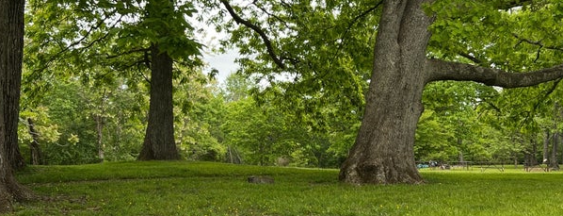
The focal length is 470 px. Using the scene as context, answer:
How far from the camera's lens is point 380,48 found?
533 inches

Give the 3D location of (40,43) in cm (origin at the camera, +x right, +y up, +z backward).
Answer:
(-1012, 269, -1974)

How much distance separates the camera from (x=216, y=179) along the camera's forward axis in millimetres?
15284

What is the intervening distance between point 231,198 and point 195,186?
3105mm

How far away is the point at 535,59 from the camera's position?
62.5 feet

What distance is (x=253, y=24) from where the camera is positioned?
66.5ft

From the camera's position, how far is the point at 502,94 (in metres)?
21.2

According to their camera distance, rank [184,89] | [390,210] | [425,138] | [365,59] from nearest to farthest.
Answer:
[390,210] → [365,59] → [184,89] → [425,138]

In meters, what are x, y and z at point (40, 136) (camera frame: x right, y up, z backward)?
(-15.12, -1.77, -29.43)

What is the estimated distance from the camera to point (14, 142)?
44.7ft

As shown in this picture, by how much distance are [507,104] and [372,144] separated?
11.3m

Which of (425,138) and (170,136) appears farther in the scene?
(425,138)

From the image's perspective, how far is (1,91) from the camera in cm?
896

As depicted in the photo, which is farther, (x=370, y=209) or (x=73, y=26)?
(x=73, y=26)

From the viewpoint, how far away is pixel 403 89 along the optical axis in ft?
42.7

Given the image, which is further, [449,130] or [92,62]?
[449,130]

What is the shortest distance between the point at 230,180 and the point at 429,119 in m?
31.0

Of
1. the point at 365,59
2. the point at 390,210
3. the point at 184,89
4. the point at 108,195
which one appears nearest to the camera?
the point at 390,210

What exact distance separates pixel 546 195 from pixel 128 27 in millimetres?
9123

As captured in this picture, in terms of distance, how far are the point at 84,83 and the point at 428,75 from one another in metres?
16.8

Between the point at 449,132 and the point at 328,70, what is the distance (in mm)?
27418

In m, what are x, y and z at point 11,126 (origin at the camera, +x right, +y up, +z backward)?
(-7.05, -0.49, -12.29)

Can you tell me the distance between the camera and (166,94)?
69.5 ft
